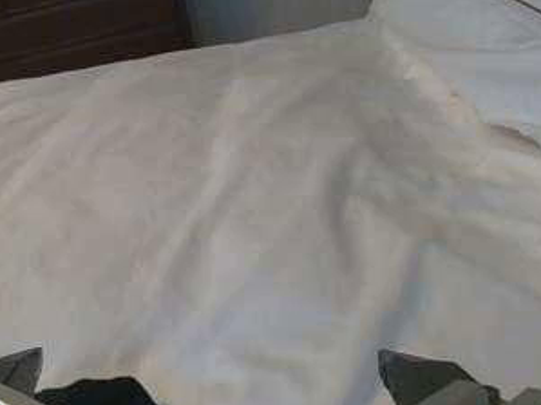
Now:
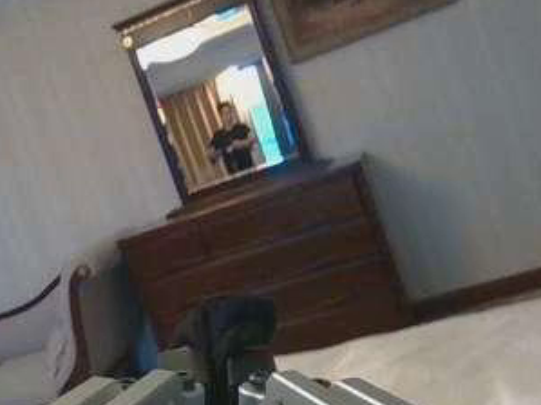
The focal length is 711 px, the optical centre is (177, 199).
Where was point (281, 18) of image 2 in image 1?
out of view
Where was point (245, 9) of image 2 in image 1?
out of view
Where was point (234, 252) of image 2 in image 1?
[31, 8]
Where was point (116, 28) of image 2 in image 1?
out of view
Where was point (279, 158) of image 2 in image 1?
out of view
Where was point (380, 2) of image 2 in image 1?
out of view
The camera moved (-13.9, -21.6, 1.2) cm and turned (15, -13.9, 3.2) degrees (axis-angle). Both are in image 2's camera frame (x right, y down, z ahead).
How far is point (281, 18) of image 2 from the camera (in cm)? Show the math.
Same point in image 1: out of view, so can't triangulate
Depth by eye ≈ 342.3 cm
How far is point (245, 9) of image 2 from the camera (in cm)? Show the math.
Same point in image 1: out of view, so can't triangulate
Depth by eye ≈ 344.3 cm
